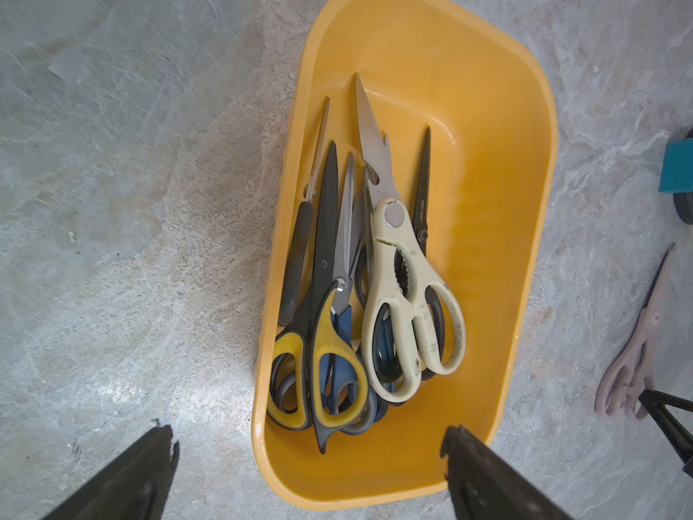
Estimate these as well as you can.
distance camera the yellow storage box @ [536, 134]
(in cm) Approximately 19.0 cm.
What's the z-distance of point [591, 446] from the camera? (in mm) Its depth is about 377 mm.
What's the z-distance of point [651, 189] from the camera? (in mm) It's about 361 mm away.
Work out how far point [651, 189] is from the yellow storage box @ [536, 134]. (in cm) Roughly 27.4 cm.
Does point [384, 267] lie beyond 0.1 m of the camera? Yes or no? Yes
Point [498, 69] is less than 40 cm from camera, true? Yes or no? Yes
